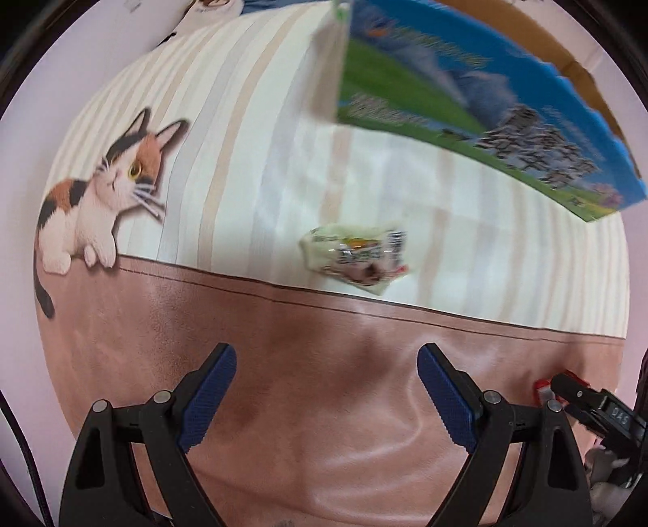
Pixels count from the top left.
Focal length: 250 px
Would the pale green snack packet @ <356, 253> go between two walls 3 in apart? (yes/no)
Yes.
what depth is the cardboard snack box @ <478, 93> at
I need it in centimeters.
The camera is 10.0 cm from the cardboard snack box @ <478, 93>.
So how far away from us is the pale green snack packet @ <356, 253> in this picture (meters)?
Around 0.167 m.
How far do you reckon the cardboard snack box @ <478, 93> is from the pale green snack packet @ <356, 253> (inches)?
About 5.3 in, straight-line.
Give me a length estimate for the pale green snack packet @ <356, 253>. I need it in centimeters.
close to 6.9 cm
